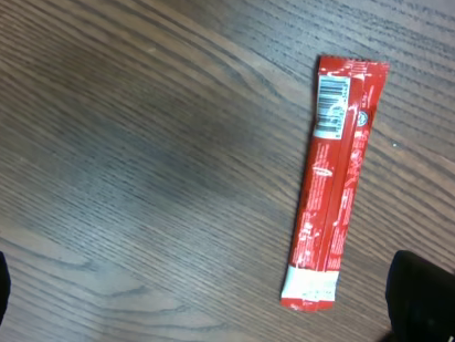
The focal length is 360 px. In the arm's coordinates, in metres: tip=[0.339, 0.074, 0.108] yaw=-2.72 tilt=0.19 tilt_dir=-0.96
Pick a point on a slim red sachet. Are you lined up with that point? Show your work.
Slim red sachet: pixel (351, 78)
Where the gripper would land: (198, 147)
Offset right in the picture ≈ 0.080 m
Offset up in the picture ≈ 0.042 m
Picture right, in the arm's axes = (cos(yaw), sin(yaw)) = (cos(-2.72), sin(-2.72)) = (-0.912, -0.409)
Picture up, in the arm's axes = (-sin(yaw), cos(yaw)) = (0.409, -0.912)
Move = offset right · picture right + offset up · picture up = 0.080 · (-0.912, -0.409) + 0.042 · (0.409, -0.912) = (-0.056, -0.071) m
Target = tip + move = (0.339, 0.074) + (-0.056, -0.071) = (0.283, 0.003) m
Distance to move = √((-0.056)² + (-0.071)²) = 0.090 m
Lined up (within 0.02 m)? 0.090 ≥ 0.02, so no
